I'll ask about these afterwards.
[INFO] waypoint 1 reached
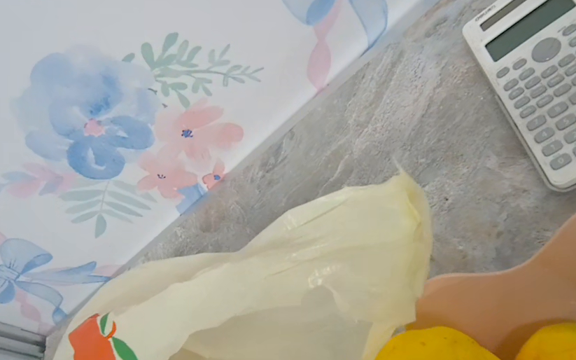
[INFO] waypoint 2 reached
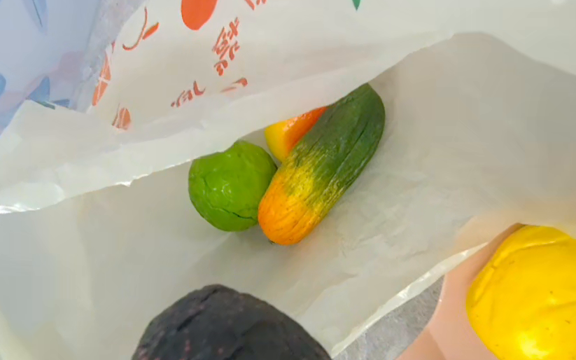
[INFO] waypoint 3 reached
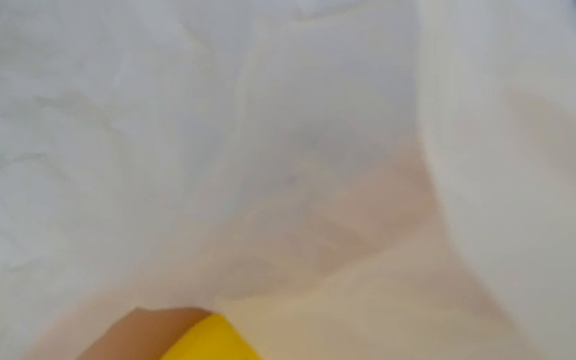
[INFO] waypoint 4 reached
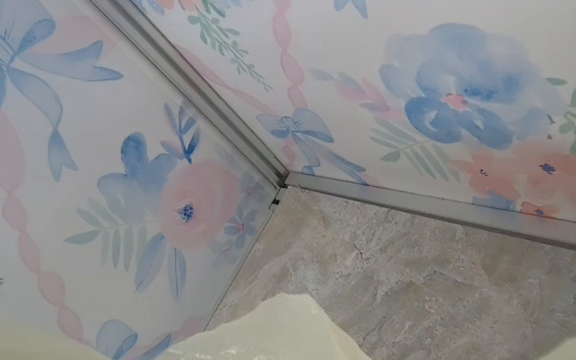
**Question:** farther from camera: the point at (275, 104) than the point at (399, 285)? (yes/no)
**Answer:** Yes

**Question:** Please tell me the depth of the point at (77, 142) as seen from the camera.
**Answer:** 0.624 metres

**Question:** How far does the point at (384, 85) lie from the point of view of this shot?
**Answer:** 0.471 metres

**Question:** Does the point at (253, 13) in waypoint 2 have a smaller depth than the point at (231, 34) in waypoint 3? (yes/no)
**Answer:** No

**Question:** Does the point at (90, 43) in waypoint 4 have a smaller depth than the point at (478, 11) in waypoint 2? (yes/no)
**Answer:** No

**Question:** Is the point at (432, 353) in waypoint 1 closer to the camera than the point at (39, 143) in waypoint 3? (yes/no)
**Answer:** No

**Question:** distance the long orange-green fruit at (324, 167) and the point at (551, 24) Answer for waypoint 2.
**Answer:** 0.215 metres

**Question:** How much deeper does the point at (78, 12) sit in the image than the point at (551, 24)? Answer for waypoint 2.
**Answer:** 0.533 metres

